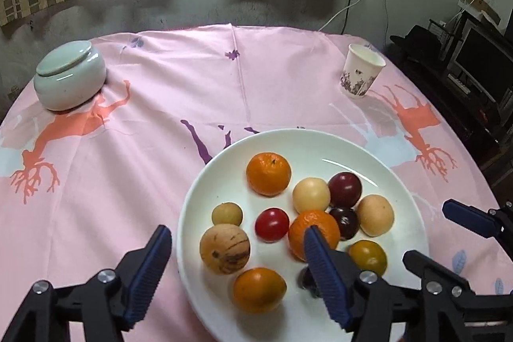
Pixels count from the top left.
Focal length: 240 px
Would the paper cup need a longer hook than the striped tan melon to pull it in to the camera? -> yes
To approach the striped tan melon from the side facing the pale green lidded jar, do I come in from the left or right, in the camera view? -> left
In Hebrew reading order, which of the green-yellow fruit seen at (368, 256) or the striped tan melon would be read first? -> the green-yellow fruit
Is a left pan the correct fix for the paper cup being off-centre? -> no
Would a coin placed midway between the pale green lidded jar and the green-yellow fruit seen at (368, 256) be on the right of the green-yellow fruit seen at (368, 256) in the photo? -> no
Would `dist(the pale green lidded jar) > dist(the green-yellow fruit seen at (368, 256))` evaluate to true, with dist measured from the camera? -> yes
